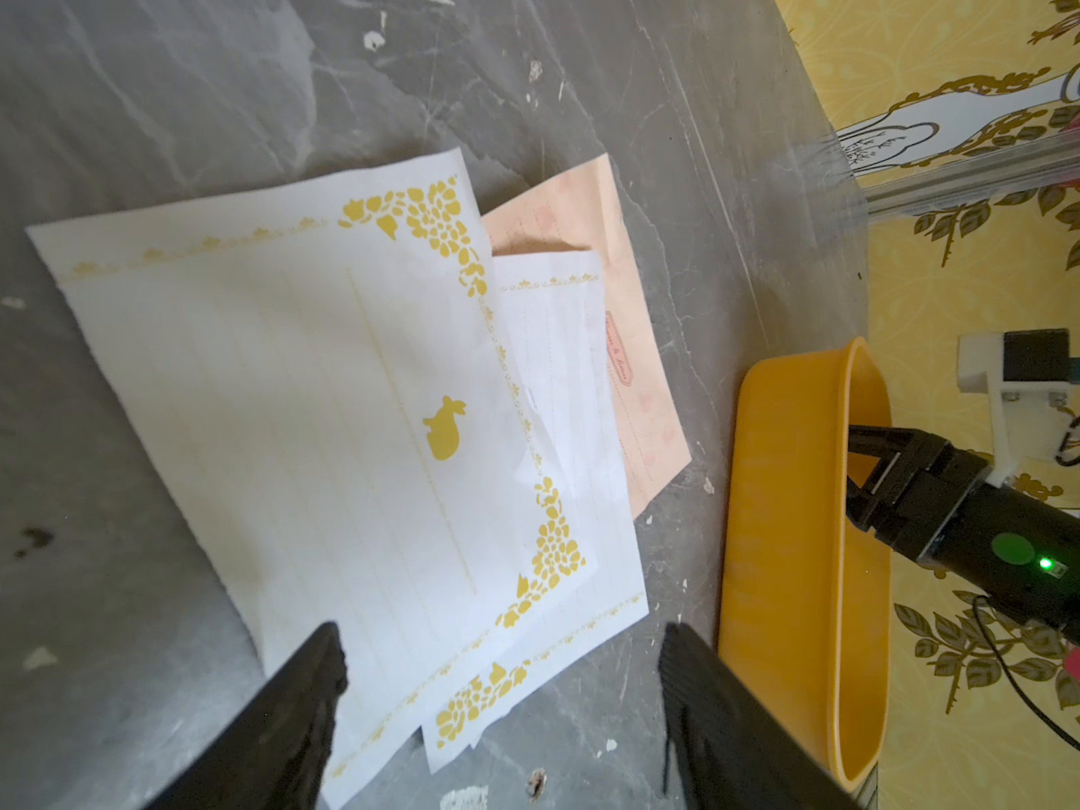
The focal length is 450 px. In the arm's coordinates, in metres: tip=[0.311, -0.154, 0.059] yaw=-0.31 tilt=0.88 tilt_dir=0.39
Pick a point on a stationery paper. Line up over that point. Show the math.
Stationery paper: at (293, 325)
Spot straight below the gripper: (386, 587)
Error right in the picture ≈ -0.026 m
Error up in the picture ≈ 0.068 m
Picture right, in the arm's axes = (cos(yaw), sin(yaw)) = (cos(-0.31), sin(-0.31)) = (0.952, -0.305)
Picture up, in the arm's axes = (-sin(yaw), cos(yaw)) = (0.305, 0.952)
Move = error right · picture right + error up · picture up = -0.026 · (0.952, -0.305) + 0.068 · (0.305, 0.952) = (-0.004, 0.073) m
Goal = tip + move = (0.311, -0.154) + (-0.004, 0.073) = (0.307, -0.081) m
Distance to move = √((-0.004)² + 0.073²) = 0.073 m
Lined up before the move (within 0.02 m)? 0.073 ≥ 0.02, so no
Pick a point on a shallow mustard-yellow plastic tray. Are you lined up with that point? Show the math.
Shallow mustard-yellow plastic tray: at (806, 572)
Spot straight below the gripper: (386, 587)
Error right in the picture ≈ 0.218 m
Error up in the picture ≈ -0.033 m (measured parallel to the ground, though from here the point appears above the landing spot)
Picture right, in the arm's axes = (cos(yaw), sin(yaw)) = (cos(-0.31), sin(-0.31)) = (0.952, -0.305)
Picture up, in the arm's axes = (-sin(yaw), cos(yaw)) = (0.305, 0.952)
Move = error right · picture right + error up · picture up = 0.218 · (0.952, -0.305) + (-0.033) · (0.305, 0.952) = (0.197, -0.098) m
Goal = tip + move = (0.311, -0.154) + (0.197, -0.098) = (0.508, -0.252) m
Distance to move = √(0.197² + (-0.098)²) = 0.220 m
Lined up (within 0.02 m)? 0.220 ≥ 0.02, so no
